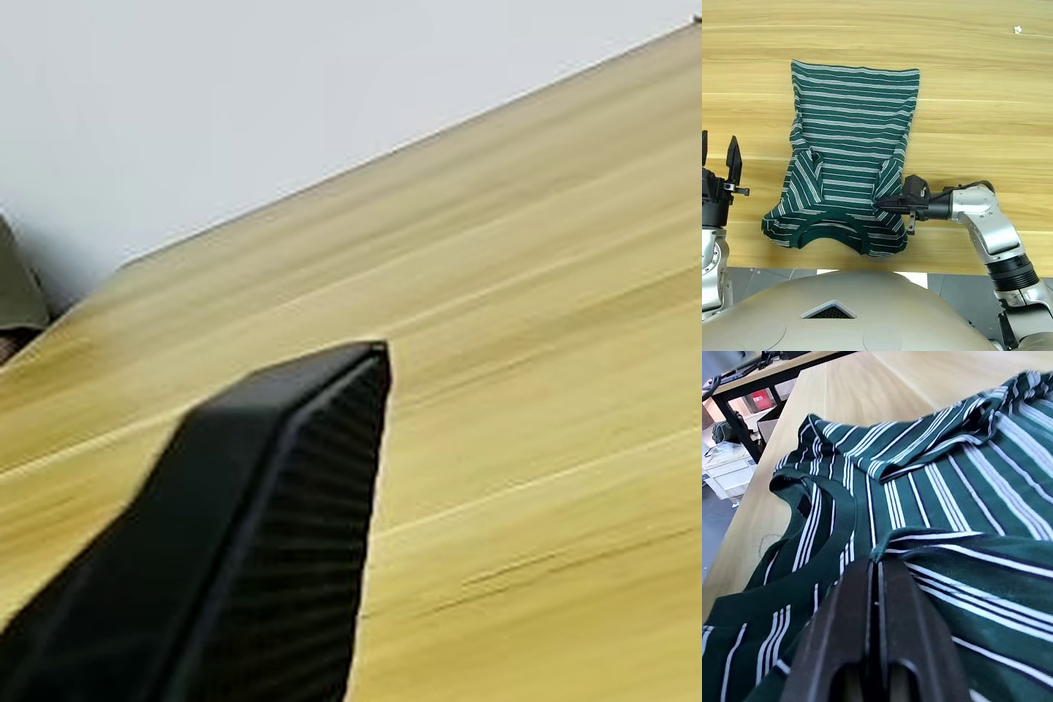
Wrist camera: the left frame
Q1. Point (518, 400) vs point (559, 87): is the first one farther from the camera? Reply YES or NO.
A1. NO

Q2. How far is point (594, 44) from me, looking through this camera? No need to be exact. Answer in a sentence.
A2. The depth is 31 inches.

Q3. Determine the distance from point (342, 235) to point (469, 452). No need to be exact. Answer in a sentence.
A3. That's roughly 15 inches.

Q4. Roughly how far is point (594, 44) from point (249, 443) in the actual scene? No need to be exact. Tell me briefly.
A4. Best guess: 32 inches.

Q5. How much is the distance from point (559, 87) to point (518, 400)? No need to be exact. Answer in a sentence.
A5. That's roughly 20 inches.

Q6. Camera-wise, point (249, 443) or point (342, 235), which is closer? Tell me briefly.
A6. Point (249, 443).

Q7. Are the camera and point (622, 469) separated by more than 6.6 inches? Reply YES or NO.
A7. YES

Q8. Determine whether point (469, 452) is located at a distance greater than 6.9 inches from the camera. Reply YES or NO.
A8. YES

